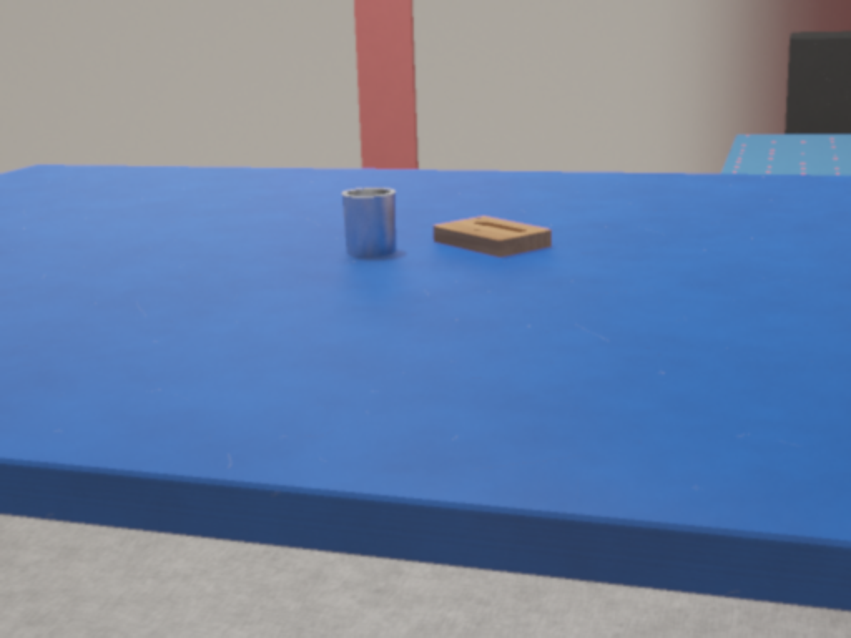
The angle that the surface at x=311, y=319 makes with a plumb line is 90°.
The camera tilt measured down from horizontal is 16°.
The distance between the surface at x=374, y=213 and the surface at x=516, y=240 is 114 mm.
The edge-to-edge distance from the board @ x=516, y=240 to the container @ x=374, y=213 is 38 mm.
